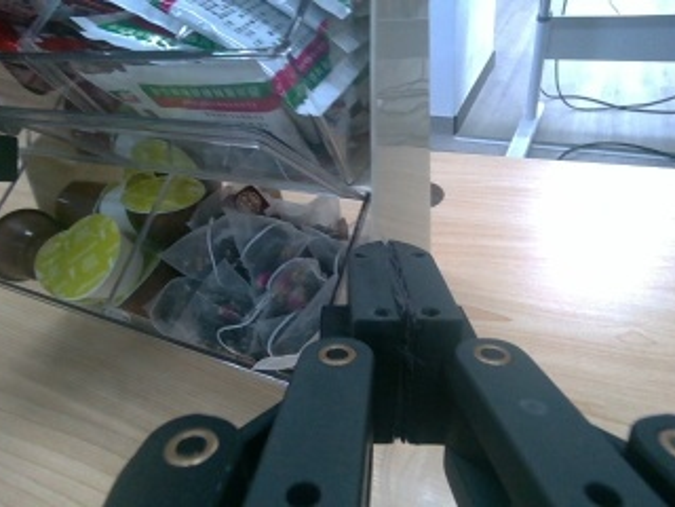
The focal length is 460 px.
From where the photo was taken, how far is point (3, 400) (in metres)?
0.309

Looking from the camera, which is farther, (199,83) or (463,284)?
(463,284)

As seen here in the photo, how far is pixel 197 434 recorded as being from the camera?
0.190 feet

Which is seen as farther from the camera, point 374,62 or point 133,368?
point 133,368

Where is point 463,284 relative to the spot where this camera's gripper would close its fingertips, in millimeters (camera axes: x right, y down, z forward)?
(81, 14, 221)

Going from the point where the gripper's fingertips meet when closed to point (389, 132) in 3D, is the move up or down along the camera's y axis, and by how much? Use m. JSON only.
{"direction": "up", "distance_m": 0.062}

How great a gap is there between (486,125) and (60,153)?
1825 millimetres

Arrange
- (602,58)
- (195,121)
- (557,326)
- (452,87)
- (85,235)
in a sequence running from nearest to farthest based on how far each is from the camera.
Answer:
(195,121)
(85,235)
(557,326)
(602,58)
(452,87)

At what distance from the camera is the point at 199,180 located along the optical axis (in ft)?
1.009

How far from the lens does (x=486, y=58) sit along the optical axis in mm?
2200

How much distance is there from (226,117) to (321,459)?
0.157 m

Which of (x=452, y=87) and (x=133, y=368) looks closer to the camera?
(x=133, y=368)

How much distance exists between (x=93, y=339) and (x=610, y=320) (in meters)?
0.361

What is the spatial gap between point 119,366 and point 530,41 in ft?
9.322

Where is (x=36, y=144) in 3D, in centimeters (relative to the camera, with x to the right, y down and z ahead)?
(-19.2, -6.9, 29.4)

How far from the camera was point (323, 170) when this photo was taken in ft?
0.670

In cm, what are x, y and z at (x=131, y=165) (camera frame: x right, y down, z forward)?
(-12.2, -5.2, 27.3)

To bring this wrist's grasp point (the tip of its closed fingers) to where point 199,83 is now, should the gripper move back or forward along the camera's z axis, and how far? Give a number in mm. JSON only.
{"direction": "forward", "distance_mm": 56}

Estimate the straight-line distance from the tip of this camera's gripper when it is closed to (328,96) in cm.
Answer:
9.4

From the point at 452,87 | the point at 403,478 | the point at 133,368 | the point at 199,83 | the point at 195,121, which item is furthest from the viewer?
the point at 452,87

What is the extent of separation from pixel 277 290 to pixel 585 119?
6.284 ft

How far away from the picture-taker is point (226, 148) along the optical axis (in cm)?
21.3

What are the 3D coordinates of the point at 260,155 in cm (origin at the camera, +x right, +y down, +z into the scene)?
(-3.4, -4.4, 20.6)

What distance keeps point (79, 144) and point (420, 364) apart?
0.268m

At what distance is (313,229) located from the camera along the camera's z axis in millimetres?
275

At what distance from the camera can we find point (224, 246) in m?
0.283

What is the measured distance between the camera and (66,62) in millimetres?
188
